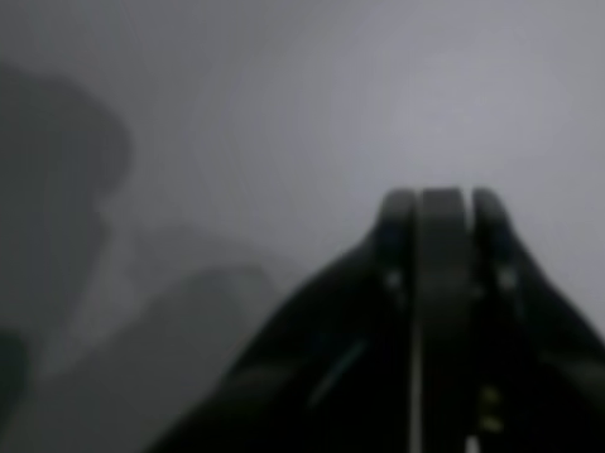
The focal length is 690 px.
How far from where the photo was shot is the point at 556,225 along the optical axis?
18.4 centimetres

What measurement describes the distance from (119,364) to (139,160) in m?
0.054

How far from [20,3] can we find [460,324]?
17.1 cm

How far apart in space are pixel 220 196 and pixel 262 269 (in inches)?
0.90

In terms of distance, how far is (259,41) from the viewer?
7.92 inches

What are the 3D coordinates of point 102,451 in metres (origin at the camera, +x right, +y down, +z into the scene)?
(-0.050, 0.058, 0.186)

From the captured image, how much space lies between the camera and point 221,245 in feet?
0.631

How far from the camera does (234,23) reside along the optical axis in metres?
0.203

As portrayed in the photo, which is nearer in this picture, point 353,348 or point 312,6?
point 353,348

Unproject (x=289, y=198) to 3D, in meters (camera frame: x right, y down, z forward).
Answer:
(-0.002, -0.007, 0.193)

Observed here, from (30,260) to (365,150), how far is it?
9.3 centimetres

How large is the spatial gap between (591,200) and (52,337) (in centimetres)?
15.0

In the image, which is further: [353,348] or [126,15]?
[126,15]

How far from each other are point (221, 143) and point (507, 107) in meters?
0.080

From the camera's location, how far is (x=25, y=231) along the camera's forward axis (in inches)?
7.80

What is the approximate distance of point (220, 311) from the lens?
18.9cm

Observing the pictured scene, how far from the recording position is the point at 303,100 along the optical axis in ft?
0.646

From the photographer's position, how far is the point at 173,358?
188mm

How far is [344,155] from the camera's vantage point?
19.3 cm

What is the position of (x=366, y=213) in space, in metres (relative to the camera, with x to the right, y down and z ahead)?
(0.018, -0.003, 0.190)
